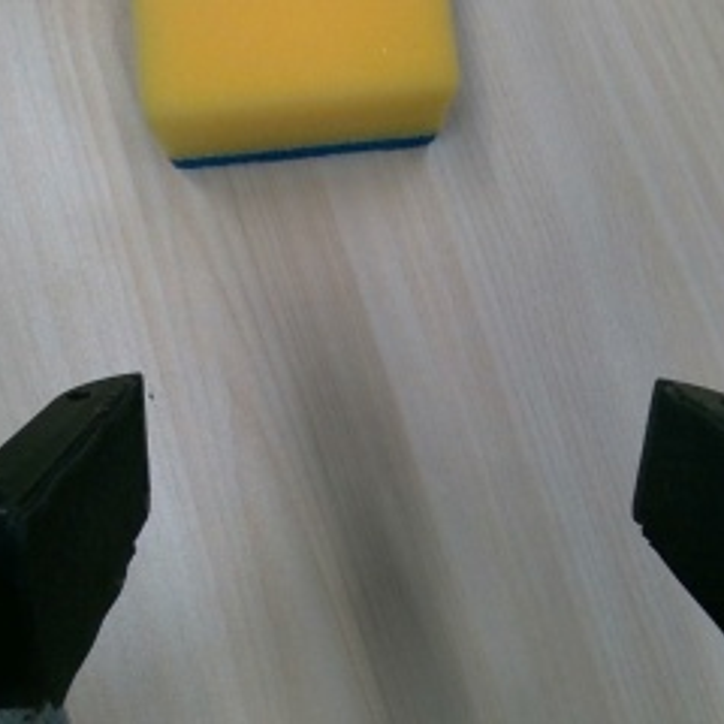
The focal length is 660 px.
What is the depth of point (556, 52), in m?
0.174
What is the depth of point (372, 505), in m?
0.169
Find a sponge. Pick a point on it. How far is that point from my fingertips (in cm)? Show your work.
Where the fingertips would meet: at (379, 412), depth ~ 11.2 cm
Sponge: at (279, 79), depth ~ 13.8 cm
Ahead = object depth - fingertip depth = 13.8 - 11.2 = 2.6 cm
Right of the fingertips ~ -1.9 cm
Down from the fingertips ~ -6.8 cm
Straight-line distance = sqrt(ahead**2 + right**2 + down**2) = sqrt(2.6**2 + (-1.9)**2 + (-6.8)**2) = 7.5 cm
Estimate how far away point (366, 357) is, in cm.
17.0
